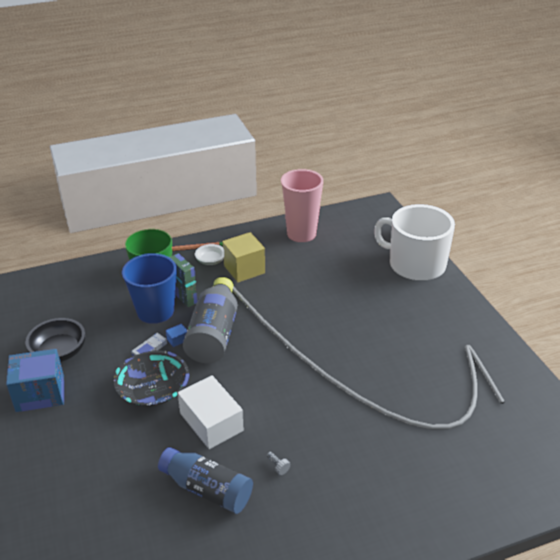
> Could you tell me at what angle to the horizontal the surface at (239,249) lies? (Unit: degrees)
0
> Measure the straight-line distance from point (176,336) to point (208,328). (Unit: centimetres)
7.3
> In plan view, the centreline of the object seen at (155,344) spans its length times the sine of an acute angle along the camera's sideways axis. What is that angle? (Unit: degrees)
40
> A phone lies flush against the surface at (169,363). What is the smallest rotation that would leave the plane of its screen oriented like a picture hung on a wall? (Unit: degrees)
39
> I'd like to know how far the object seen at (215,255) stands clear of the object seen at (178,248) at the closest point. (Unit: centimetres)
0.6
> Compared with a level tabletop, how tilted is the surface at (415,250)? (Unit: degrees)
88
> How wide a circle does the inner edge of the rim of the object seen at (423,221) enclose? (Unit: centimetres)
9.0
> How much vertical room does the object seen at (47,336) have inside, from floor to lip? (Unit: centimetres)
2.0
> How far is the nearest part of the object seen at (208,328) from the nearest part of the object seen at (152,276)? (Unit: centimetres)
3.9
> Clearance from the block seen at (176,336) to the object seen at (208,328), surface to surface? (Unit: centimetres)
0.7
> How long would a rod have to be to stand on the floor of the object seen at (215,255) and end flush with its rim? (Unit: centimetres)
0.9
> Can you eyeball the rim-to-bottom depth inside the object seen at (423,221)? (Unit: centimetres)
8.1
